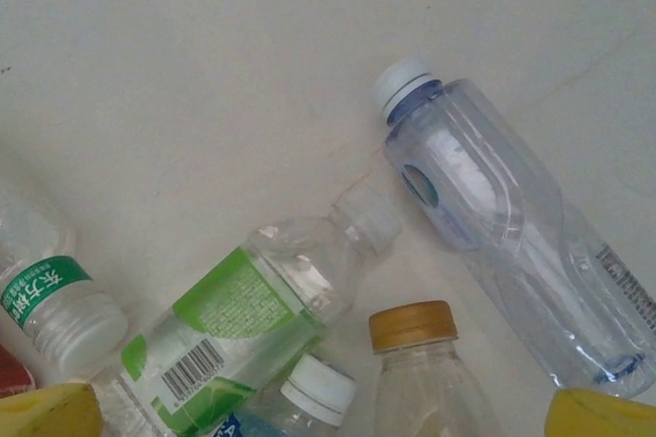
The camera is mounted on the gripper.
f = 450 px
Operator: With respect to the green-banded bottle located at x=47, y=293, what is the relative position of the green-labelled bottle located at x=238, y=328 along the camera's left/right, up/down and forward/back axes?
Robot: Right by 0.096 meters, down by 0.012 meters, back by 0.023 meters
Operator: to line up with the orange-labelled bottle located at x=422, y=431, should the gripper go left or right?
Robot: Right
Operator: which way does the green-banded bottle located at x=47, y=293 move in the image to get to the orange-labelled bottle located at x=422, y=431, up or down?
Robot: Down
